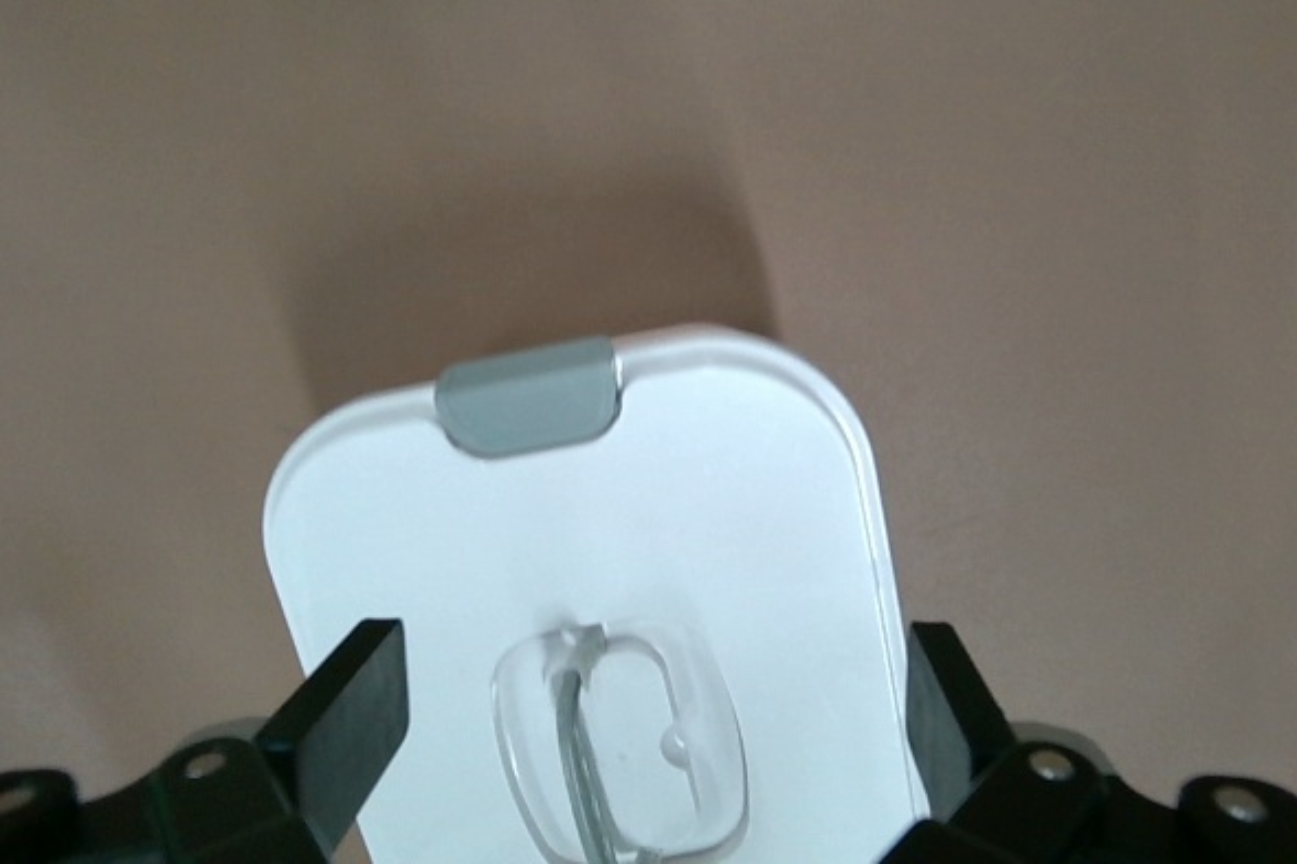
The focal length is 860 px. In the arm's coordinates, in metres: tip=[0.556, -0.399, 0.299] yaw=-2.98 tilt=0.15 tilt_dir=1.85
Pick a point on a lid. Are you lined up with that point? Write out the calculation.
Lid: pixel (660, 493)
Where the gripper would land: (674, 423)
Error right in the picture: about -0.006 m
Error up in the picture: about -0.027 m
Picture right, in the arm's axes = (cos(yaw), sin(yaw)) = (cos(-2.98), sin(-2.98)) = (-0.987, -0.161)
Picture up, in the arm's axes = (-sin(yaw), cos(yaw)) = (0.161, -0.987)
Move = error right * picture right + error up * picture up = -0.006 * (-0.987, -0.161) + (-0.027) * (0.161, -0.987) = (0.002, 0.028) m
Target = tip + move = (0.556, -0.399) + (0.002, 0.028) = (0.558, -0.371) m
Distance to move = sqrt(0.002^2 + 0.028^2) = 0.028 m
Lined up (within 0.02 m)? 0.028 >= 0.02, so no
